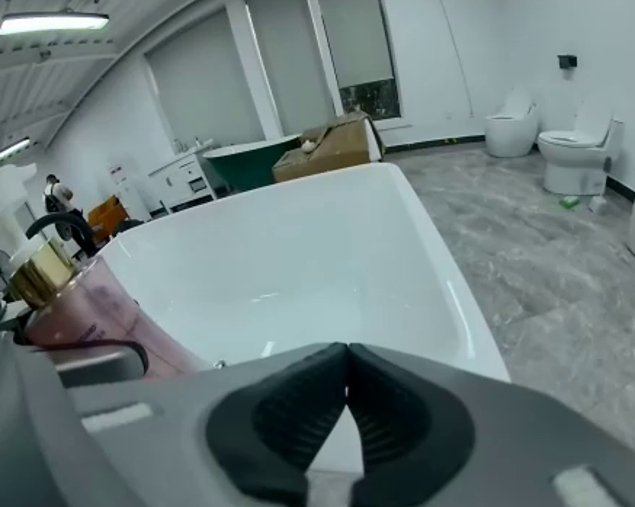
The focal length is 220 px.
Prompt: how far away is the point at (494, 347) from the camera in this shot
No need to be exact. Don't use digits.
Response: seventeen centimetres

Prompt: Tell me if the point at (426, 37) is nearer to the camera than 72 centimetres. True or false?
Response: false

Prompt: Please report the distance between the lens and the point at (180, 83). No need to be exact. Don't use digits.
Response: two hundred forty-seven centimetres

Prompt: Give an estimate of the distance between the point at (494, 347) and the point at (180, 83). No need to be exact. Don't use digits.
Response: four hundred nine centimetres

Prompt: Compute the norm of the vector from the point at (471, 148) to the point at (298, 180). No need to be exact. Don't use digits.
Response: two hundred sixty-seven centimetres

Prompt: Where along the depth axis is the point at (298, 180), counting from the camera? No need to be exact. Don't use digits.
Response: seventy-four centimetres

